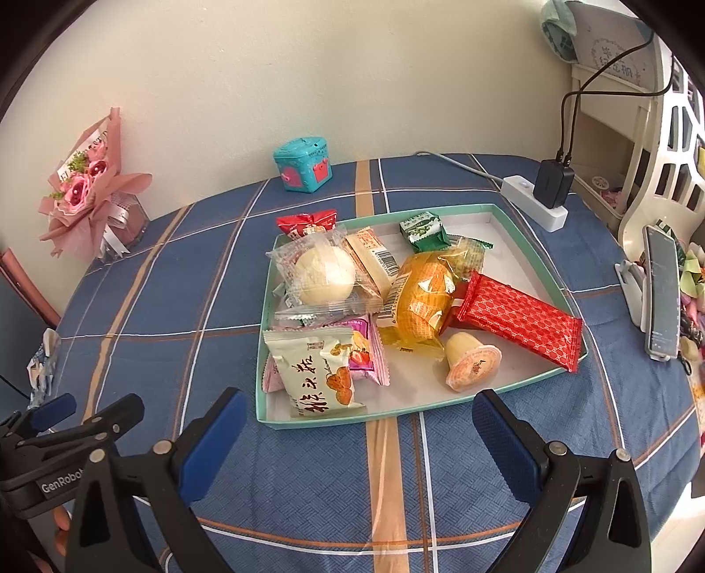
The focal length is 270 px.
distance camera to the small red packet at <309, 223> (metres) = 0.304
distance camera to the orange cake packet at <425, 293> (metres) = 0.210
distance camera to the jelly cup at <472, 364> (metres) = 0.190
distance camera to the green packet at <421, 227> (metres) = 0.271
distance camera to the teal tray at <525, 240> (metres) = 0.265
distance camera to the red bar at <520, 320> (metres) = 0.197
